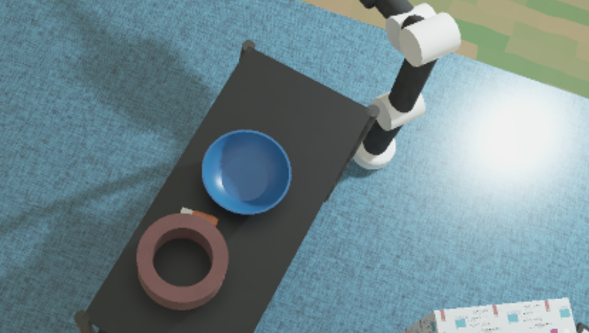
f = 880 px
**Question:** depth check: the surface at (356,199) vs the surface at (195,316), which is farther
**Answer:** the surface at (356,199)

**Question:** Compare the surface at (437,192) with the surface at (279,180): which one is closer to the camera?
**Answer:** the surface at (279,180)

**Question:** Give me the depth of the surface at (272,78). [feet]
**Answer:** approximately 4.1 ft

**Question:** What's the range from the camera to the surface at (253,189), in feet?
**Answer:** approximately 3.8 ft

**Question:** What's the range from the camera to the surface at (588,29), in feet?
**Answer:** approximately 8.6 ft

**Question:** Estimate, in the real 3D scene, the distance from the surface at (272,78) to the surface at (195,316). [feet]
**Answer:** approximately 1.2 ft

